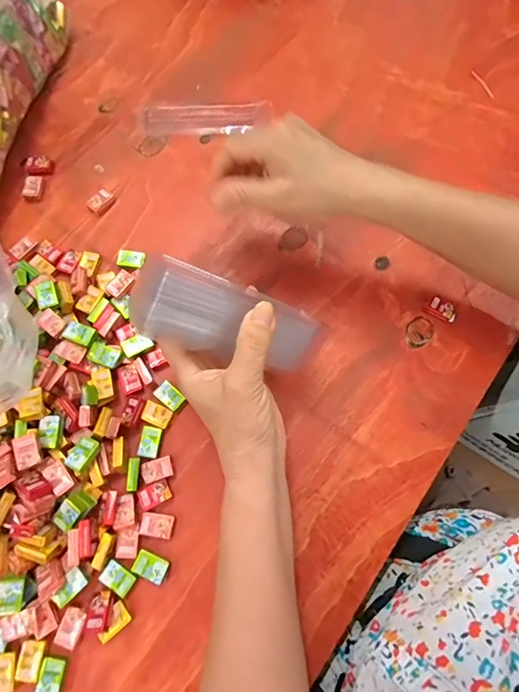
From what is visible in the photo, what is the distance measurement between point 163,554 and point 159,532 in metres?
0.018

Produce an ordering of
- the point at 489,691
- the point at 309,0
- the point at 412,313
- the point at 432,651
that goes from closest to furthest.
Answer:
the point at 489,691
the point at 432,651
the point at 412,313
the point at 309,0

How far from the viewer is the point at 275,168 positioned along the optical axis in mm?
290

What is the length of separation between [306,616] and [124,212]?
1.313ft

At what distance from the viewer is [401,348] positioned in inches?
14.20

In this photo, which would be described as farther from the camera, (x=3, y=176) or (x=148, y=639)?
(x=3, y=176)

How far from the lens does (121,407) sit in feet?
1.097

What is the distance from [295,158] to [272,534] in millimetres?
260

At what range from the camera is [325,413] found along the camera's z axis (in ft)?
1.124

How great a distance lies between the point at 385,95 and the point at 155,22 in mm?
296

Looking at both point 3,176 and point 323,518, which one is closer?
point 323,518

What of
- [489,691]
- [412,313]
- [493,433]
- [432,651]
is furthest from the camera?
[493,433]

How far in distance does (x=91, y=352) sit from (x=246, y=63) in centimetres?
38.7

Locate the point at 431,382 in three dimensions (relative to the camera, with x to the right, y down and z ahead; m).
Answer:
(0.156, 0.033, 0.351)

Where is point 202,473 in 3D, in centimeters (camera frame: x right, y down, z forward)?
(-4.9, 11.0, 33.3)

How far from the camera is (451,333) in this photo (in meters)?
0.363

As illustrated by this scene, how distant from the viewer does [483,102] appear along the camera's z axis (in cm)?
44.9

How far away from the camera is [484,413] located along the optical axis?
523 mm

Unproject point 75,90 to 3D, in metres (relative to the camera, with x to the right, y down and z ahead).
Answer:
(-0.213, -0.296, 0.448)

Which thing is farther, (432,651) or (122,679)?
(122,679)

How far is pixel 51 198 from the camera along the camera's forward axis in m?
0.401

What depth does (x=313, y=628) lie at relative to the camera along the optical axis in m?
0.290

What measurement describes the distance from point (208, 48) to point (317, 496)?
0.516 metres
